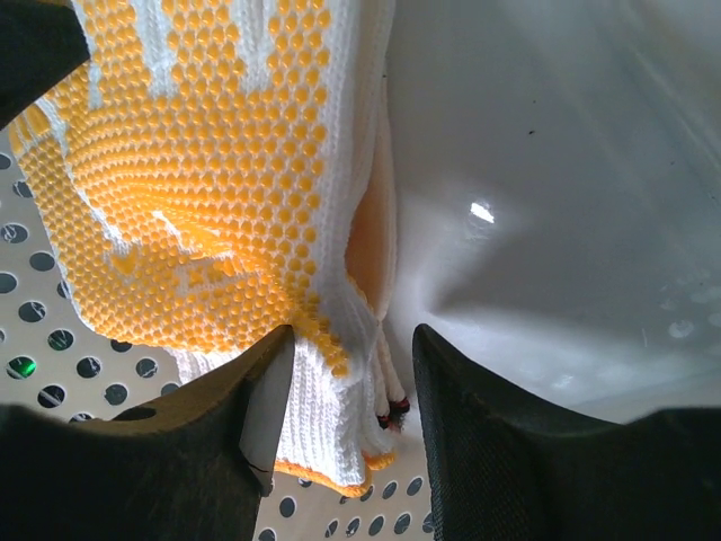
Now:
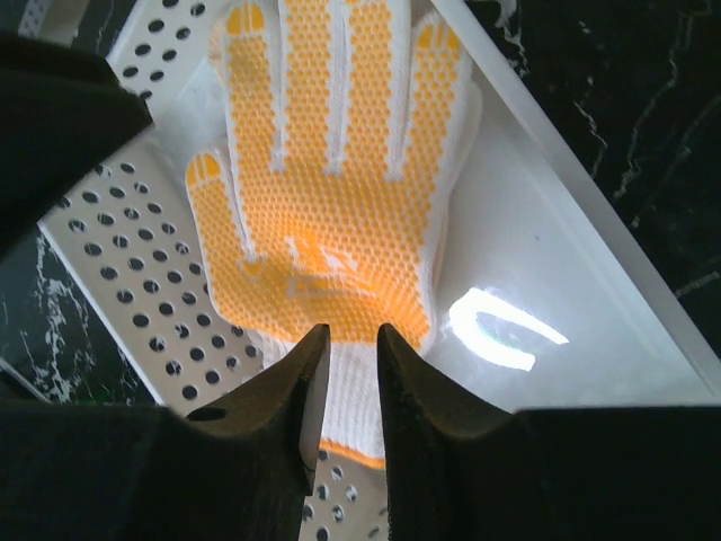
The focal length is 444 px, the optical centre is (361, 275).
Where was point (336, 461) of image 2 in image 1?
hidden
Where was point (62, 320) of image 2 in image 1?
out of view
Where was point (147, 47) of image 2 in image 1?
out of view
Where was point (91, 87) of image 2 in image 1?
moved
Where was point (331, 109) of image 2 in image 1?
out of view
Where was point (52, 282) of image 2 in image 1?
out of view
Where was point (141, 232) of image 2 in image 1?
out of view
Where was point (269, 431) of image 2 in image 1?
on the gripper
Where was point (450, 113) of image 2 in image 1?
out of view
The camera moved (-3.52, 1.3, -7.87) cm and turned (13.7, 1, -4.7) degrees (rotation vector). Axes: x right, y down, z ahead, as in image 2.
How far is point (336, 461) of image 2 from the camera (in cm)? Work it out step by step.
Match in image 1: hidden, so can't triangulate
Depth ≈ 26.5 cm
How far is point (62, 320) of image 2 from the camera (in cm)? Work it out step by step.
Match in image 1: out of view, so can't triangulate
Depth ≈ 39.7 cm
